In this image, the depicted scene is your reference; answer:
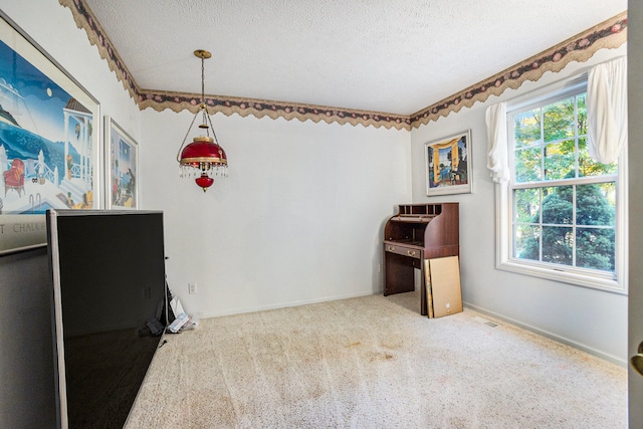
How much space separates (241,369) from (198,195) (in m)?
1.95

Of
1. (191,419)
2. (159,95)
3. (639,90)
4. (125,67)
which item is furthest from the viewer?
(159,95)

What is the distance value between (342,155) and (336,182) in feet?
1.24

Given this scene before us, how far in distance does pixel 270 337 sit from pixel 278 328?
222 millimetres

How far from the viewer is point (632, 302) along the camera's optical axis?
2.18ft

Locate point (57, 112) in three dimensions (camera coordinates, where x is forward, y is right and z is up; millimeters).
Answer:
(1420, -1267, 492)

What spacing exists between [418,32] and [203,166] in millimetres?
2041

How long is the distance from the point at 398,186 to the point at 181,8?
3248mm

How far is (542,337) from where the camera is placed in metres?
2.69

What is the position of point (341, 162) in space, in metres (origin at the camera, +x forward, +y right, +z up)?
(3.97, 0.26, 0.70)

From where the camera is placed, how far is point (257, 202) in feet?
11.8

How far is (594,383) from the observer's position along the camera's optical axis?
2002 millimetres

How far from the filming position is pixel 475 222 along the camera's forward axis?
3.37 metres

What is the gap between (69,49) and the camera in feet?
5.32

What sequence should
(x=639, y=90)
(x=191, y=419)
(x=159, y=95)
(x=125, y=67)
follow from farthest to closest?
(x=159, y=95) → (x=125, y=67) → (x=191, y=419) → (x=639, y=90)

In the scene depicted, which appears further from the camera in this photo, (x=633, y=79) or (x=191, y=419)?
(x=191, y=419)

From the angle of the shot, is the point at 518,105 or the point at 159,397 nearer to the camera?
the point at 159,397

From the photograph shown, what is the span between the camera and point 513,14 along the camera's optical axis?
207cm

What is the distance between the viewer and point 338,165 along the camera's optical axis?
396 centimetres

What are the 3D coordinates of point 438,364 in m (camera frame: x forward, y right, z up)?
(2.29, 0.91, -1.16)

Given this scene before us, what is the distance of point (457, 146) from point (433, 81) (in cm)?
84

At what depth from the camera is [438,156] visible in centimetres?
384

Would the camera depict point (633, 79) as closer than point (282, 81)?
Yes
